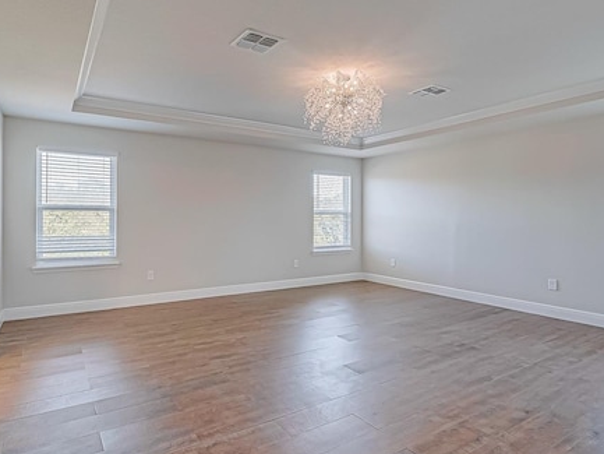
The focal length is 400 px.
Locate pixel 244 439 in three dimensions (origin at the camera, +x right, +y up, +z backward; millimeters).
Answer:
(-329, -1179, -2249)

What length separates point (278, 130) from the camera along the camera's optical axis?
572 cm

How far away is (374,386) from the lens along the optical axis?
9.98 ft

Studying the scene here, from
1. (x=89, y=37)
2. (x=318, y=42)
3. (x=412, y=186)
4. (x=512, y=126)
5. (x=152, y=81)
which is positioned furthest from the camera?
(x=412, y=186)

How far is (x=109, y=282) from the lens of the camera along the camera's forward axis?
16.2ft

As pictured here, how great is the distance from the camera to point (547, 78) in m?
4.02

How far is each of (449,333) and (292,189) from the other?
11.1 ft

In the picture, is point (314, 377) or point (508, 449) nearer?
point (508, 449)

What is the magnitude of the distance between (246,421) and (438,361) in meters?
1.90

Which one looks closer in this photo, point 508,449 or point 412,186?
point 508,449

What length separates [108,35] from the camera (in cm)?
273

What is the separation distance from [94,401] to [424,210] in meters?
5.55

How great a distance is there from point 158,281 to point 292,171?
2848 mm

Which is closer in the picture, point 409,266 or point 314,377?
point 314,377

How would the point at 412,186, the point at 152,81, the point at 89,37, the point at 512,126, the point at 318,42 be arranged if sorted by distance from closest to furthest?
the point at 89,37 < the point at 318,42 < the point at 152,81 < the point at 512,126 < the point at 412,186

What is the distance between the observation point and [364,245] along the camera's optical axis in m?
7.76

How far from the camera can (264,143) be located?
601 centimetres

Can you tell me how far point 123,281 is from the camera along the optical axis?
5061 mm

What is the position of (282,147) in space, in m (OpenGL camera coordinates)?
(-0.34, 1.30, -6.38)

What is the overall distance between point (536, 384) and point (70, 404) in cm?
331

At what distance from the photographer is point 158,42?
2887 mm

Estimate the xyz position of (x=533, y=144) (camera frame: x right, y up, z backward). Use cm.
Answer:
(295, 108, -542)

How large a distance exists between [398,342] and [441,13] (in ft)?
9.50
